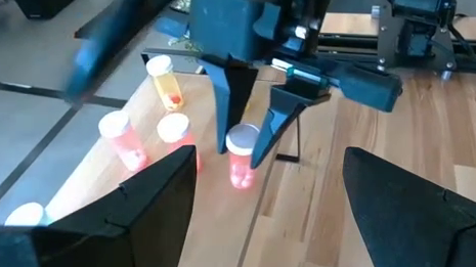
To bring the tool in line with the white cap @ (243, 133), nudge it left.
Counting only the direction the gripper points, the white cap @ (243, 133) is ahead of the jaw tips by fifteen centimetres.
